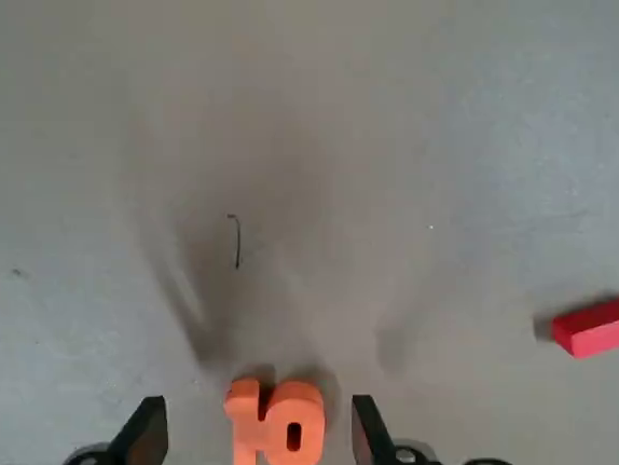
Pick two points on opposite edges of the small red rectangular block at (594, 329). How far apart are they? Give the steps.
Actual span ≈ 1.7 cm
Endpoints: (587, 307), (601, 351)
Span in pixels = √((601 − 587)² + (351 − 307)²) = 46 px
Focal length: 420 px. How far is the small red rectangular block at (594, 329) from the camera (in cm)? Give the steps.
Depth = focal length × actual span / span in pixels = 420 × 1.7 / 46 = 15.5 cm
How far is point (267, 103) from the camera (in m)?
0.138
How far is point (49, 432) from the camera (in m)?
0.181
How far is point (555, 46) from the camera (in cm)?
13.1
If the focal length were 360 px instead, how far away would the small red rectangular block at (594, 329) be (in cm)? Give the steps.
Depth = focal length × actual span / span in pixels = 360 × 1.7 / 46 = 13.3 cm
